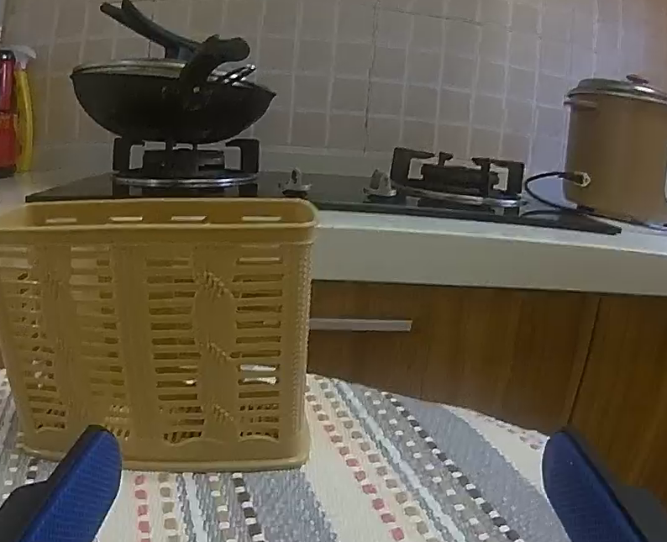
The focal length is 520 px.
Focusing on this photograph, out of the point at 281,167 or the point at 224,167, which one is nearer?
the point at 224,167

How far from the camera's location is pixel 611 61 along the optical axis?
3.356 feet

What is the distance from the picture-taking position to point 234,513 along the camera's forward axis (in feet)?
0.811

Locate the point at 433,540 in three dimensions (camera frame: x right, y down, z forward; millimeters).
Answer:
(50, 136, 233)

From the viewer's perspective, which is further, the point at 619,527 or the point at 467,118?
the point at 467,118

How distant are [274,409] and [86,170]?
89.0 cm

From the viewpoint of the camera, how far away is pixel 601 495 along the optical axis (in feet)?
0.259

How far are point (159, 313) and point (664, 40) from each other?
4.408ft

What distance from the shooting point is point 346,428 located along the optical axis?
1.077ft

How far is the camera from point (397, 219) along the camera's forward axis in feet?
1.701

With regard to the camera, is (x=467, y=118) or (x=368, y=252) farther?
(x=467, y=118)

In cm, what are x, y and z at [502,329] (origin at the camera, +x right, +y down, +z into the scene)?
(17.7, 6.1, 51.9)

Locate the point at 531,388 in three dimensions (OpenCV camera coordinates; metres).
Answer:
(0.226, 0.133, 0.551)

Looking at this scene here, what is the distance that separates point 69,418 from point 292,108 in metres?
0.840

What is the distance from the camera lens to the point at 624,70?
1.030m

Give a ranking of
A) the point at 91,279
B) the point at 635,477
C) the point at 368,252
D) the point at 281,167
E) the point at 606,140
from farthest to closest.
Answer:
1. the point at 281,167
2. the point at 606,140
3. the point at 635,477
4. the point at 368,252
5. the point at 91,279

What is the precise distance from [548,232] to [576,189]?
370mm

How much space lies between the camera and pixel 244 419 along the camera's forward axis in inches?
10.82

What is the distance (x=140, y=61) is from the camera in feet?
1.915

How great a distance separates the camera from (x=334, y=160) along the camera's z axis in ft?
3.370

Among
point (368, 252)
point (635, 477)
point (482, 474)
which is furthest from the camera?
point (635, 477)

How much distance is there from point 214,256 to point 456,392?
0.374 m

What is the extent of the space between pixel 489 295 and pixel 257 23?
2.446 feet
